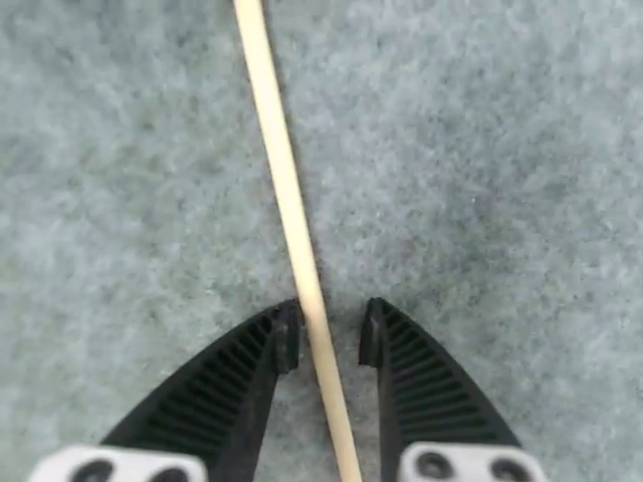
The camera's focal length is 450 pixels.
lens-to-chopstick at (290, 222) distance: 113 mm.
the surface at (175, 223) depth value: 107 mm.
the surface at (85, 222) z distance from camera: 105 mm.
closer: the surface at (456, 89) or the surface at (547, 395): The surface at (456, 89).
the surface at (350, 375) observed depth: 126 mm.
Euclidean distance the surface at (85, 222) to the chopstick at (290, 222): 47 mm.
